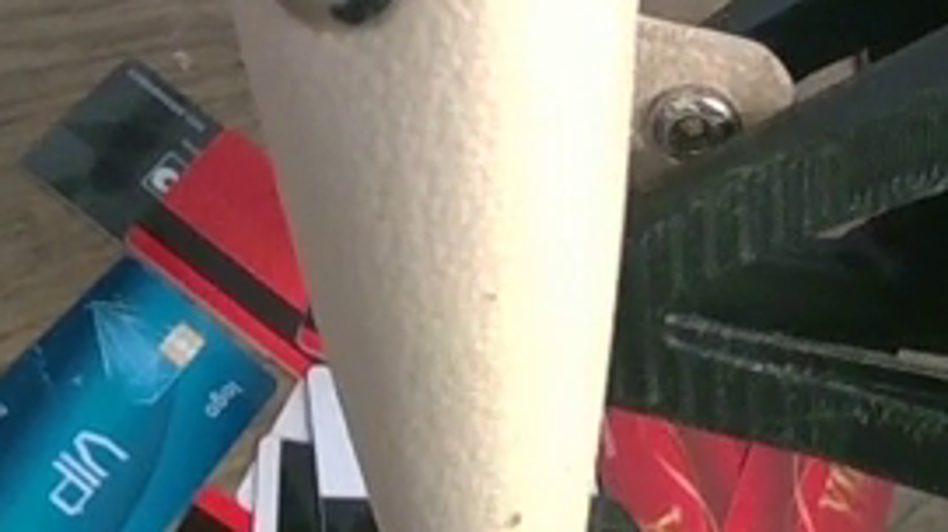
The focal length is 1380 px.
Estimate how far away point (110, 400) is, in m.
0.335
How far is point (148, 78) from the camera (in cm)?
39.9
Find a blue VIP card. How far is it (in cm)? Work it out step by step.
Location: (64, 474)
Endpoints: (12, 368), (182, 513)
Size in the image = √((182 − 12)² + (513 − 368)²) = 223 px
Physical size ≈ 5.4 cm
Distance from the camera = focal length × physical size / size in the image = 1380 × 5.4 / 223 = 33.4 cm
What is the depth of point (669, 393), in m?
0.144
